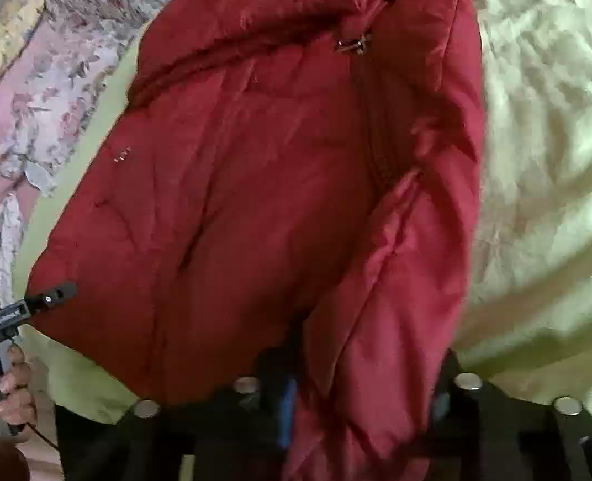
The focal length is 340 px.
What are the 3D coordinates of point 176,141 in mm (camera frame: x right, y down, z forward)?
(-111, -88, 287)

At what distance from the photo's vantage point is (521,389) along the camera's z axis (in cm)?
8.9

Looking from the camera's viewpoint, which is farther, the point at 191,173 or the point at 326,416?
the point at 191,173

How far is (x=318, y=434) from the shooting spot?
81mm

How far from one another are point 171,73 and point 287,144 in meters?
0.241

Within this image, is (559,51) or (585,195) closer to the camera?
(585,195)

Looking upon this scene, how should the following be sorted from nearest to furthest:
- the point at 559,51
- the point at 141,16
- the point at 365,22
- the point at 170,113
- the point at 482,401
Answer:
1. the point at 482,401
2. the point at 559,51
3. the point at 365,22
4. the point at 170,113
5. the point at 141,16

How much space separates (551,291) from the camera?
0.099 meters

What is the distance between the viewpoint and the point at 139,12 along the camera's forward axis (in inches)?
23.24

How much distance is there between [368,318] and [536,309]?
7.0cm

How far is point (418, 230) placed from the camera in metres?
0.101

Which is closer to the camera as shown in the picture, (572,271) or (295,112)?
(572,271)

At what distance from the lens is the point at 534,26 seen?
153mm

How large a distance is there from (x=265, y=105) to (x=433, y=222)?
0.574 feet

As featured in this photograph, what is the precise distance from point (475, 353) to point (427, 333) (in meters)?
0.044

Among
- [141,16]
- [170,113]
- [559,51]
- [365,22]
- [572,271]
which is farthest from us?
[141,16]

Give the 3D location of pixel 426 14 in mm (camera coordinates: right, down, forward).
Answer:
(70, -132, 155)

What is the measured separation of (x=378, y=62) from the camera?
176 millimetres

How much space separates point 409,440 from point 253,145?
190mm

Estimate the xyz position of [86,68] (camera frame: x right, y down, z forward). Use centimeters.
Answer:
(-50.1, -37.9, 60.3)

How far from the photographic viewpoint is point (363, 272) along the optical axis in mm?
94

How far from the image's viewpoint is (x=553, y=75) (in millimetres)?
134

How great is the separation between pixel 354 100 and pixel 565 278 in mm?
146
